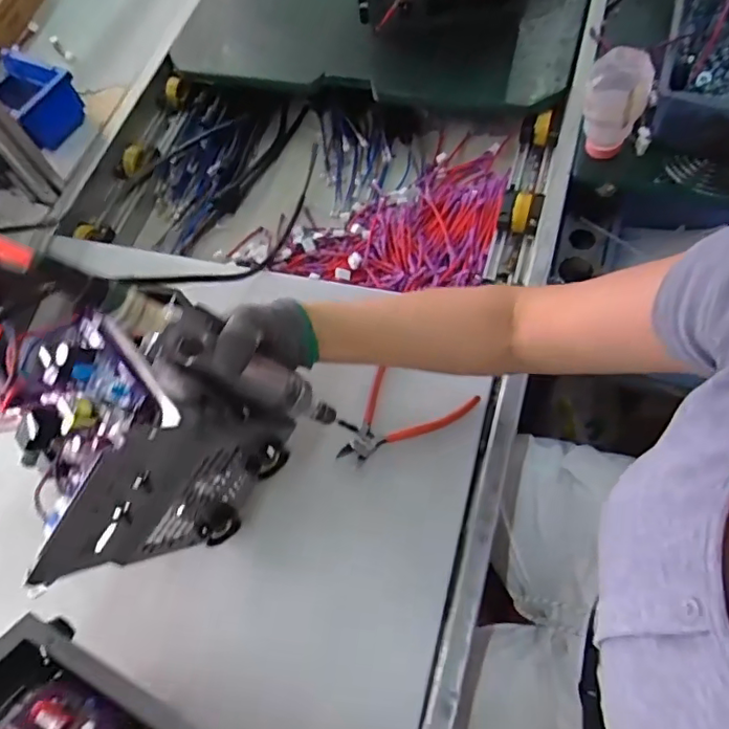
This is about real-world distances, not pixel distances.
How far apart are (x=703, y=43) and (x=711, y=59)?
0.03 m

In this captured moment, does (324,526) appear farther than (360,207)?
No

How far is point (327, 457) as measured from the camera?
62.9 centimetres

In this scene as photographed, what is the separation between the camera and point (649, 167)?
0.70 m

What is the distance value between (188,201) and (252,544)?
504mm

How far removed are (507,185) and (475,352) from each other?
36.6cm

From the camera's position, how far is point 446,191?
81.0 centimetres

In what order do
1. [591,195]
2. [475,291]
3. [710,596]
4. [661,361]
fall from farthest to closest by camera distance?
1. [591,195]
2. [475,291]
3. [661,361]
4. [710,596]

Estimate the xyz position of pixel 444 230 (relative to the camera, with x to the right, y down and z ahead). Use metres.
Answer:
(0.104, -0.173, 0.773)

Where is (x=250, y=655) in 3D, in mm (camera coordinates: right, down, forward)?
(-111, 285, 585)

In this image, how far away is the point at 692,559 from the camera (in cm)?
29.2

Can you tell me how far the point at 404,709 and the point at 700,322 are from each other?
0.47 m

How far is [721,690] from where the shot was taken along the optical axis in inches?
10.17

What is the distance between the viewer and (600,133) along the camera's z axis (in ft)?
2.19

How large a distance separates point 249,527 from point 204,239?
1.409 feet

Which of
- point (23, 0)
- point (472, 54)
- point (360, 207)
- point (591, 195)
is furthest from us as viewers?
point (23, 0)

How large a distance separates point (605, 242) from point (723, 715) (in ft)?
1.81

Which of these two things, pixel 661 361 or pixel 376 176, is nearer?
pixel 661 361

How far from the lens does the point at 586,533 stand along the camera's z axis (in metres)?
0.58

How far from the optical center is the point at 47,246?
775 mm

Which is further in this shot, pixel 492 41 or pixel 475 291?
pixel 492 41

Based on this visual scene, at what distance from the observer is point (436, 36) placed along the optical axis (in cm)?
84.2

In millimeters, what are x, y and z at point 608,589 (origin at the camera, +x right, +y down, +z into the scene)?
(137, 126, 335)
